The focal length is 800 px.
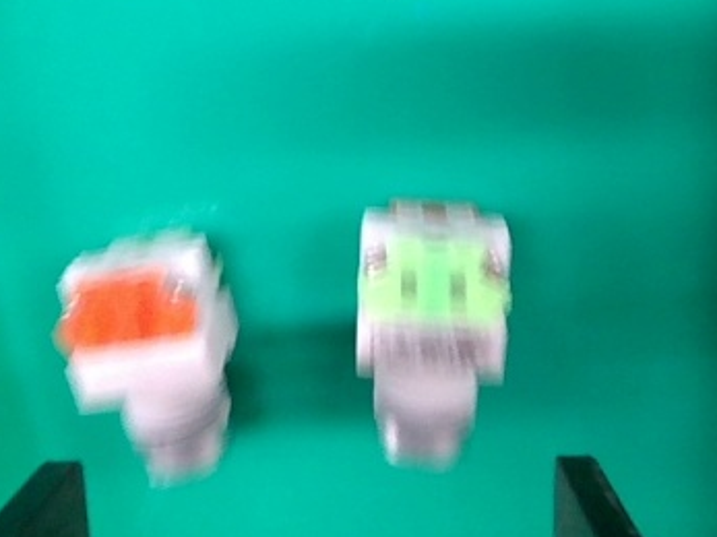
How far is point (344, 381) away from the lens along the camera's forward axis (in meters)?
0.246

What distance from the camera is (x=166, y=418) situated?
9.02 inches

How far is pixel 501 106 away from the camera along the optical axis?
0.684 feet

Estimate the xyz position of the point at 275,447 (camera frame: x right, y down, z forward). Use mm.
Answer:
(-26, 56, 258)

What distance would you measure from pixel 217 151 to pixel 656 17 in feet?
0.395

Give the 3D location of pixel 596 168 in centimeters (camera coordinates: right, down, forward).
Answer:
(6.4, -2.7, 21.2)

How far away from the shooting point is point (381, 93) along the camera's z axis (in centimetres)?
21.0

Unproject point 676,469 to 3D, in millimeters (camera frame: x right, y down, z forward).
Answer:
(98, 61, 247)

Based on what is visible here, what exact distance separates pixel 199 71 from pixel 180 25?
0.013 meters

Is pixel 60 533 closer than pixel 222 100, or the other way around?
pixel 60 533

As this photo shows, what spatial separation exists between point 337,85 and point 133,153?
61 millimetres

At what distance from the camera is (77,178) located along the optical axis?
228 mm

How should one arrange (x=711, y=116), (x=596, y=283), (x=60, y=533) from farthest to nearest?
1. (x=596, y=283)
2. (x=711, y=116)
3. (x=60, y=533)

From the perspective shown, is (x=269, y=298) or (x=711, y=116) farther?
(x=269, y=298)

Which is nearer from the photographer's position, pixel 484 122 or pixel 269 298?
pixel 484 122

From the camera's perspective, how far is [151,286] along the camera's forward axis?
21.2 cm

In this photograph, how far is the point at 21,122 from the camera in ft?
0.729

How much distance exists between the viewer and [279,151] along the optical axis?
0.219 meters

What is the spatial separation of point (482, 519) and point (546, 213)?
0.105 metres

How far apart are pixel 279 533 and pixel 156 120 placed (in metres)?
0.141

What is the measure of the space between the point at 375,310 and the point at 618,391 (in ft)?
0.271

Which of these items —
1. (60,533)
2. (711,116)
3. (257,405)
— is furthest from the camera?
(257,405)

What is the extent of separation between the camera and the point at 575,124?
0.684 feet
